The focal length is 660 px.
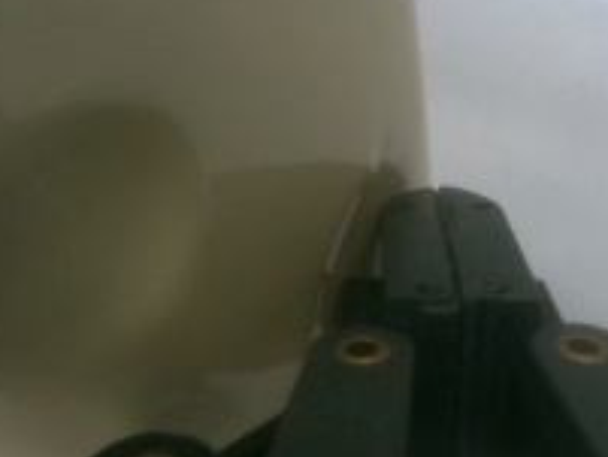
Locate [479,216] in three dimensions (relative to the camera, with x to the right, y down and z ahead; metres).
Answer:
(0.027, -0.002, 0.099)

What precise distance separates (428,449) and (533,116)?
0.105 meters

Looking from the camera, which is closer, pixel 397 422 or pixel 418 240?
pixel 397 422

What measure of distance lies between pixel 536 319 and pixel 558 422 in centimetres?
1.6

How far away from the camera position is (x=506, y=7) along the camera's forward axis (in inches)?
7.05

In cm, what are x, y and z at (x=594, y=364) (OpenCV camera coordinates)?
(3.0, 1.4, 6.5)

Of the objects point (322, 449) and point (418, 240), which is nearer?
point (322, 449)

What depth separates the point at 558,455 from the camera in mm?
62

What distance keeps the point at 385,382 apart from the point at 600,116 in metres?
0.117

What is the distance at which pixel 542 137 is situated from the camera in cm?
15.3

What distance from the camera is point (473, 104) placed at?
0.537 ft

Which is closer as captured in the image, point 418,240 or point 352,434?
point 352,434

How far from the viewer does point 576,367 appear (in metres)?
0.065

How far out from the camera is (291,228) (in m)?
0.098

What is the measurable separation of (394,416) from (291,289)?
0.047 metres

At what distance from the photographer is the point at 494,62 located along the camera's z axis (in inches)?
6.66

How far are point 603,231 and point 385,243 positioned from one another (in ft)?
0.232

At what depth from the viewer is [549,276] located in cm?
13.5

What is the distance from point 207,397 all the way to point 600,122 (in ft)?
0.366

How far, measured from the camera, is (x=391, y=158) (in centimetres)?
11.4

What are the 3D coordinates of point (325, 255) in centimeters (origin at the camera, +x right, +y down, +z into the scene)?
(0.4, 0.4, 10.7)
